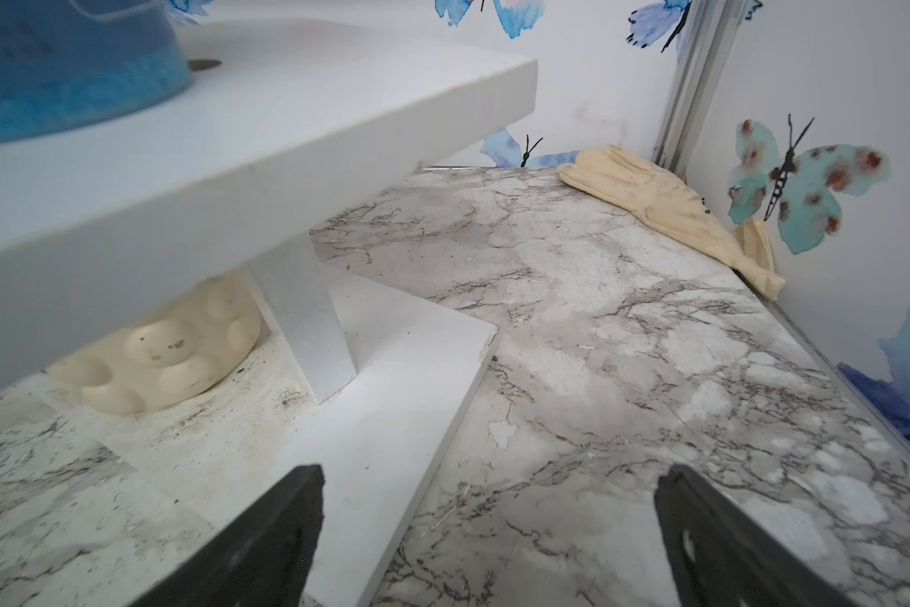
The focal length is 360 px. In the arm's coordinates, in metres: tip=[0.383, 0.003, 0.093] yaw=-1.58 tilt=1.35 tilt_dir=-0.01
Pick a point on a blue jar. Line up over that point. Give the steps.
Blue jar: pixel (75, 57)
Where the gripper would land: (478, 584)
Offset right in the image ≈ -0.076 m
Offset up in the image ≈ 0.030 m
Image right, in the arm's axes = (cos(yaw), sin(yaw)) = (cos(-1.58), sin(-1.58)) = (-0.009, -1.000)
Image up, in the arm's axes = (-sin(yaw), cos(yaw)) = (1.000, -0.009)
Move = offset right · image right + offset up · image up = -0.076 · (-0.009, -1.000) + 0.030 · (1.000, -0.009) = (0.031, 0.076) m
Target = tip + move = (0.383, 0.003) + (0.031, 0.076) = (0.414, 0.079) m
Length of the move = √(0.031² + 0.076²) = 0.082 m
Already lined up (within 0.02 m)? 0.082 ≥ 0.02, so no
